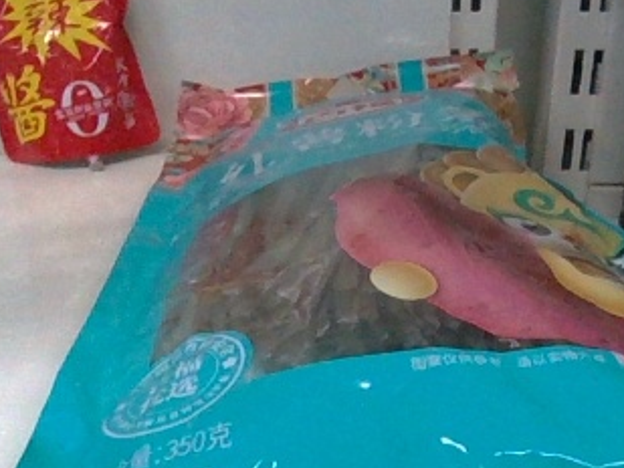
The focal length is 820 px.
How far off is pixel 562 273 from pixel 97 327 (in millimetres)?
150

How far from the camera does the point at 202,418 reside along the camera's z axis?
0.656 ft

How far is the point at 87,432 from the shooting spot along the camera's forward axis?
0.728ft

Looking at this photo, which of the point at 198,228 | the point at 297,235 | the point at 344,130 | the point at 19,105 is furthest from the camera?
the point at 19,105

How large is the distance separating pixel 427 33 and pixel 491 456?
374 millimetres

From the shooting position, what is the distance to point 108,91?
48.5 centimetres

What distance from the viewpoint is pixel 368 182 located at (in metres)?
0.301

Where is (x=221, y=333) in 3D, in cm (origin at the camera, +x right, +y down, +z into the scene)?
(-2.7, 3.0, 23.9)

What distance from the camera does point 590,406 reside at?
18.5cm

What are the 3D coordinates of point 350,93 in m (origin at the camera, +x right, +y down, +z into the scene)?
(0.023, -0.082, 0.496)

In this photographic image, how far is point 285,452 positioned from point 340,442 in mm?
12

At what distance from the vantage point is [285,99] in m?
0.501

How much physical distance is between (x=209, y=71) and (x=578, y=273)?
1.031ft

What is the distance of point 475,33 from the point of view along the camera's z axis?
512 millimetres

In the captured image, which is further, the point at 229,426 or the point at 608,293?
the point at 608,293

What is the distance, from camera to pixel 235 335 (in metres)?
0.235

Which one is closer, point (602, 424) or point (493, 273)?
point (602, 424)
